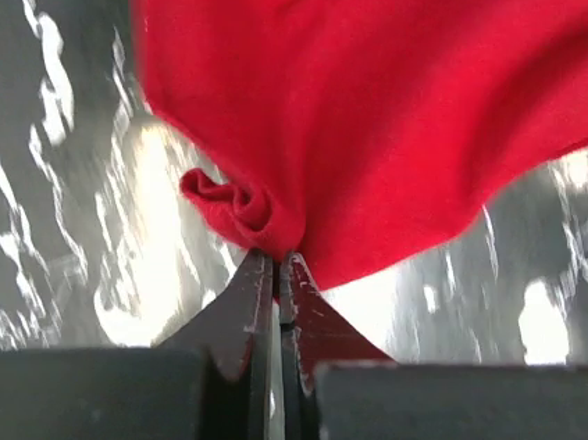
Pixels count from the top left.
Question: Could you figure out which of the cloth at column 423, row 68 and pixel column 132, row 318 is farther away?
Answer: Pixel column 132, row 318

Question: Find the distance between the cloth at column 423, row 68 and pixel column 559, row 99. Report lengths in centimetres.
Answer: 6.0 centimetres

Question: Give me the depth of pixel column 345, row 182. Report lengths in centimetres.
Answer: 21.6 centimetres

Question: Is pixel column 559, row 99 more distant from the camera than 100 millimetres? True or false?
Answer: True

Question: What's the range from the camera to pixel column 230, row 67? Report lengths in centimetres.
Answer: 20.7 centimetres

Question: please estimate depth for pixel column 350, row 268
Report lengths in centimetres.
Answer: 21.6 centimetres

